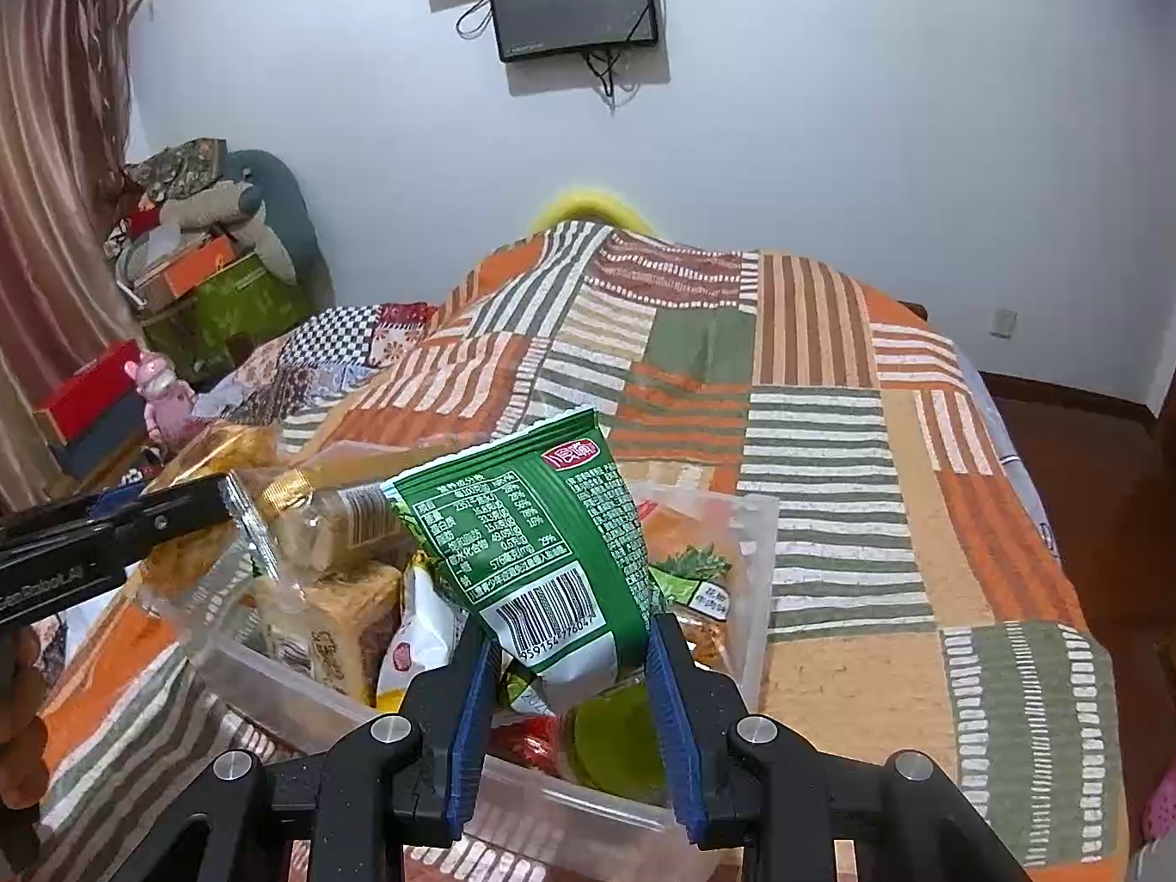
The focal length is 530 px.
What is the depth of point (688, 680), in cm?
9.2
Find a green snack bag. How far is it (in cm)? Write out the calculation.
Location: (528, 526)
Edge pixels: (486, 444), (591, 695)
Apparent size = sqrt((591 - 486)^2 + (695 - 444)^2) = 272 px
Real size: about 5.9 cm
Distance = focal length * real size / apparent size = 530 * 5.9 / 272 = 11.5 cm
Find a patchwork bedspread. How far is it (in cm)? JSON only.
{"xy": [928, 623], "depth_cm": 20.9}
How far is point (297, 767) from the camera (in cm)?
7.0
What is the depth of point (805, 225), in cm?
116.2
